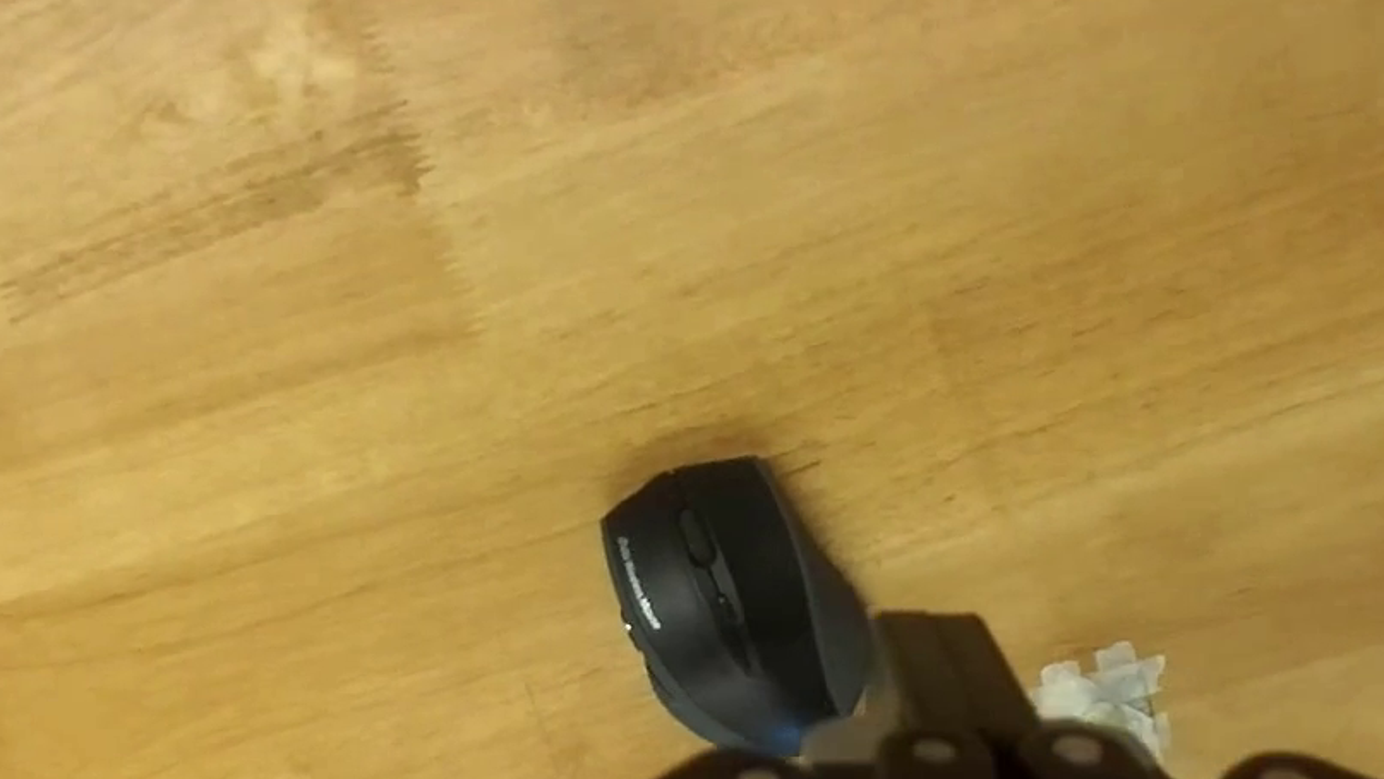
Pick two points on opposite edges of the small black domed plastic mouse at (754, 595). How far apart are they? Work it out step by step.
Real span ≈ 6.4 cm
Opposite edges: (647, 670), (819, 551)
Apparent span = √((819 − 647)² + (670 − 551)²) = 209 px
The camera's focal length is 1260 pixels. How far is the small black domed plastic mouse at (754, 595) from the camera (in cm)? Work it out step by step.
Distance = focal length × real span / apparent span = 1260 × 6.4 / 209 = 38.6 cm
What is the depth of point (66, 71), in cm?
36.2
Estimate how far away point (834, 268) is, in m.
0.38
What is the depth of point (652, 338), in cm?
38.6
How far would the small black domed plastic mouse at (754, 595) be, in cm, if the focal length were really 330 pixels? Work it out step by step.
Distance = focal length × real span / apparent span = 330 × 6.4 / 209 = 10.1 cm
